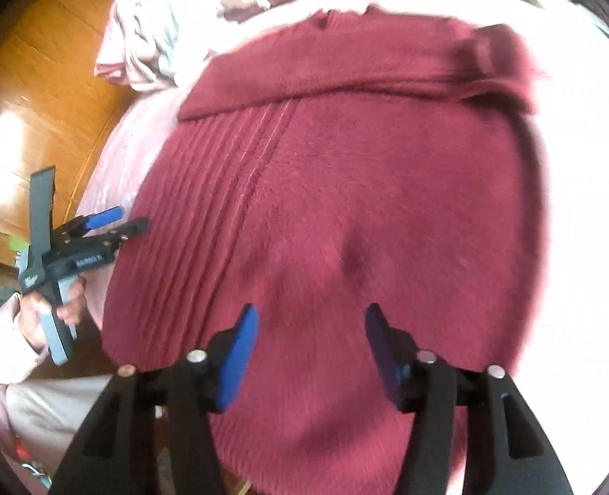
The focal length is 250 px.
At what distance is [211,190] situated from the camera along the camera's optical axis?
0.238 metres

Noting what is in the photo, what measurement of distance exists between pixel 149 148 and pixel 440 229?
18.84 inches

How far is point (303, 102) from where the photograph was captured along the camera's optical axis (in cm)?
22.5

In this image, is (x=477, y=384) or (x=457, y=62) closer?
(x=477, y=384)

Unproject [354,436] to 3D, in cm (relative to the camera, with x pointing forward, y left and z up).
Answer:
(12.4, -3.1, -12.2)

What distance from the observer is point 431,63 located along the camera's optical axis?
171 millimetres

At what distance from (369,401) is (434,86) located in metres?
0.256

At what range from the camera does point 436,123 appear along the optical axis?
16.0 centimetres

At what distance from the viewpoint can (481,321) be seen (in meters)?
0.114

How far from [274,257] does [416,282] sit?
0.104m

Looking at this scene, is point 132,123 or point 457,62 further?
point 132,123

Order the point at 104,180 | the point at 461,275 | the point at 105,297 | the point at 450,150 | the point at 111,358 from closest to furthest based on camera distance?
the point at 461,275, the point at 450,150, the point at 111,358, the point at 105,297, the point at 104,180

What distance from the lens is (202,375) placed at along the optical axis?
2.73 inches

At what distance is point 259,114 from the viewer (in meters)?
0.245

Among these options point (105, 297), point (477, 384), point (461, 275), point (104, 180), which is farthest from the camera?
point (104, 180)

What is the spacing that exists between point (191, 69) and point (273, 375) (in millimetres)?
618

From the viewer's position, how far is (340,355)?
14.9cm

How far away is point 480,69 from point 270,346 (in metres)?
0.295

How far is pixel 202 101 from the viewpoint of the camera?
1.012 ft

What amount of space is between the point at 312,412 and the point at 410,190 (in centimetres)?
16.6

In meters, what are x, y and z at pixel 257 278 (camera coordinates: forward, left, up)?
(0.191, 0.037, -0.024)

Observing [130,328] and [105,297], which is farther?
[105,297]

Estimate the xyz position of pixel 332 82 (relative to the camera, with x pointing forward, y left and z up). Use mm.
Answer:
(216, -27, 171)
